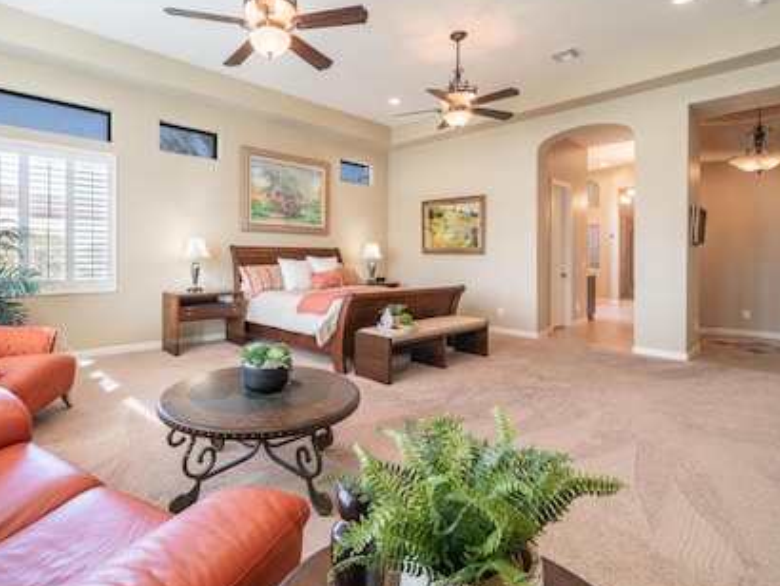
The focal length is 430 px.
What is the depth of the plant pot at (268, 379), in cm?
223.0
